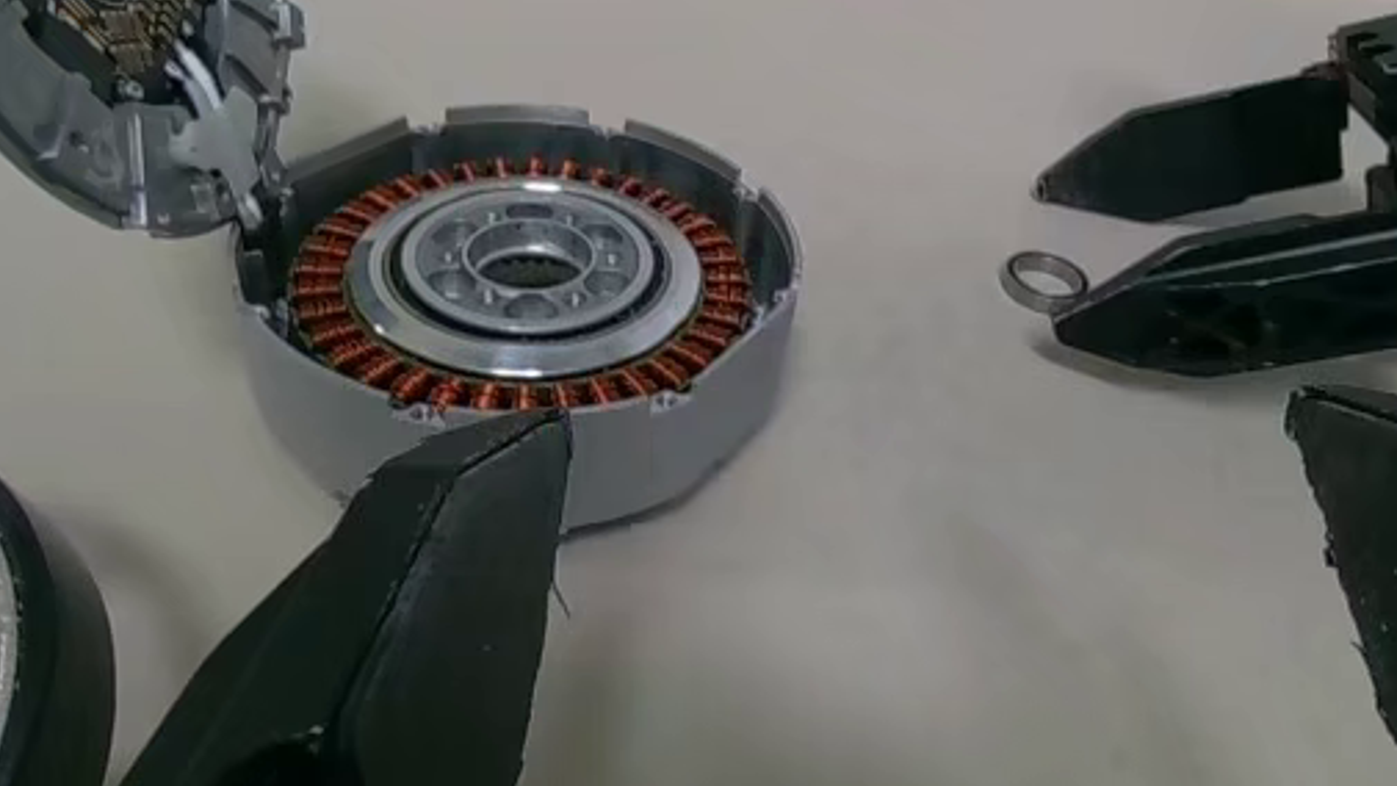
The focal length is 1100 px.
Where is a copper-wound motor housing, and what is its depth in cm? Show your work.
Location: (491, 261)
Edge pixels: (239, 272), (784, 349)
Span in the image = sqrt((784 - 239)**2 + (349 - 272)**2) = 550 px
Physical span ~ 7.9 cm
Depth = focal length * physical span / span in the image = 1100 * 7.9 / 550 = 15.8 cm
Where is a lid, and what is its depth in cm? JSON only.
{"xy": [117, 23], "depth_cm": 13.7}
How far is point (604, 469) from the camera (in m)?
0.148
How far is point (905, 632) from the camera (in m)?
0.155
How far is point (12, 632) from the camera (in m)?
0.096
